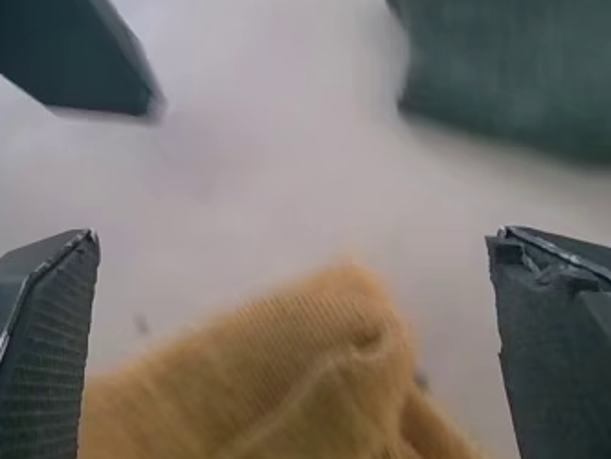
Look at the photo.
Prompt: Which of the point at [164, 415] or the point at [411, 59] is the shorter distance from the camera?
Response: point at [164, 415]

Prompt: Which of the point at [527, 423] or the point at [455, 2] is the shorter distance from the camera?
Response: point at [527, 423]

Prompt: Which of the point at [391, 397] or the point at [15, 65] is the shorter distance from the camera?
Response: point at [391, 397]

